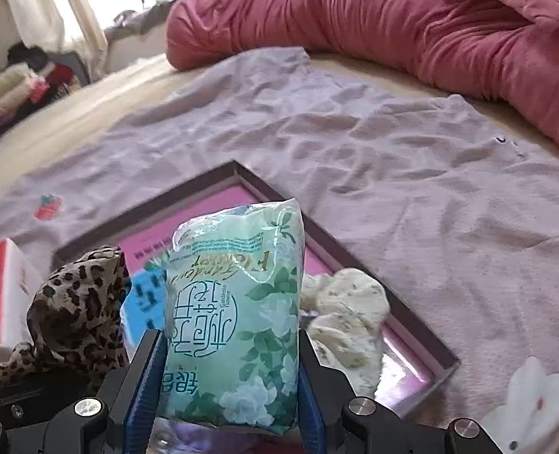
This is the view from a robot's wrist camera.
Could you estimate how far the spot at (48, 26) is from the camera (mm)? Roughly 1947mm from the viewpoint.
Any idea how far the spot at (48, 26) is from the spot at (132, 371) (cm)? Approximately 294.6cm.
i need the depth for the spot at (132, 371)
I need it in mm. The depth is 85mm.
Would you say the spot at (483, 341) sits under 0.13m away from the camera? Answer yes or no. no
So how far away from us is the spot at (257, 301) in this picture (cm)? The depth is 10.0cm.
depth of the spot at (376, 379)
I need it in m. It's 0.156m away.
